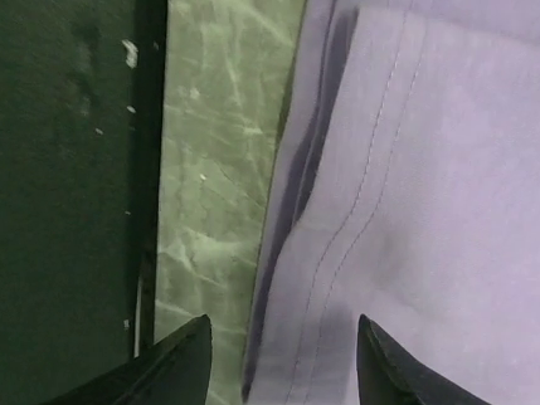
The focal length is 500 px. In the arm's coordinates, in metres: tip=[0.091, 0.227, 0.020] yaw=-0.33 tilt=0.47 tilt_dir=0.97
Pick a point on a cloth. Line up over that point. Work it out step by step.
Cloth: at (497, 208)
Going straight down, the gripper lands at: (278, 308)
Error right in the picture ~ 0.071 m
Error up in the picture ~ 0.031 m
Picture right, in the arm's axes = (cos(yaw), sin(yaw)) = (cos(-0.33), sin(-0.33)) = (0.946, -0.324)
Picture up, in the arm's axes = (-sin(yaw), cos(yaw)) = (0.324, 0.946)
Move = error right * picture right + error up * picture up = 0.071 * (0.946, -0.324) + 0.031 * (0.324, 0.946) = (0.077, 0.006) m
Target = tip + move = (0.091, 0.227) + (0.077, 0.006) = (0.168, 0.233) m
Length of the move = sqrt(0.077**2 + 0.006**2) = 0.077 m
Lined up already (within 0.02 m)? 0.077 >= 0.02, so no
